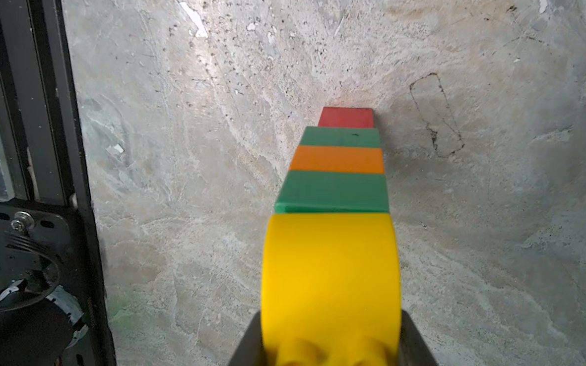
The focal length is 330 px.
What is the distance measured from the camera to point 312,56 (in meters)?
0.202

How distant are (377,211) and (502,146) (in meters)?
0.170

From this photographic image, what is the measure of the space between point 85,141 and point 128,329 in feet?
0.583

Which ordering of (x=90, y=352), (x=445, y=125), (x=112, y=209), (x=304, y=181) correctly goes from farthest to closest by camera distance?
1. (x=90, y=352)
2. (x=112, y=209)
3. (x=445, y=125)
4. (x=304, y=181)

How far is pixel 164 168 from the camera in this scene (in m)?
0.258

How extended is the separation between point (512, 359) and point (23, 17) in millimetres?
442

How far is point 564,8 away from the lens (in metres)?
0.167

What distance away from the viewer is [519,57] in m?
0.183

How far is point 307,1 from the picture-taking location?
0.617 ft

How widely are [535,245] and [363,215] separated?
0.226 metres

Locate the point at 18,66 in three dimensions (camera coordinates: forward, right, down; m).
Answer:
(0.235, -0.182, -0.074)

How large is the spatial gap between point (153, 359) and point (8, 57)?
0.898 ft

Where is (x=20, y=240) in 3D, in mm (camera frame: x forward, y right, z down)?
(295, -214, 40)

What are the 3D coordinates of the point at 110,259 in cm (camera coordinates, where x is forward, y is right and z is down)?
(30.8, -15.1, 5.8)

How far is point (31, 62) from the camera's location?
232 millimetres

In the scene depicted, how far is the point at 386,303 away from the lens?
7.9cm

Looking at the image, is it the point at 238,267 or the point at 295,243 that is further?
the point at 238,267

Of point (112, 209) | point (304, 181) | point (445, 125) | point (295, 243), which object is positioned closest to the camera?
point (295, 243)

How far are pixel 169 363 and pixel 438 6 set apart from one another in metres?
0.373

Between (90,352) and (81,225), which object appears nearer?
(81,225)

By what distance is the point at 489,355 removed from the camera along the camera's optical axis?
0.974 ft

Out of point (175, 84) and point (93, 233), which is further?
point (93, 233)

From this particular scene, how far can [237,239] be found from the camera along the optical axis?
10.98 inches
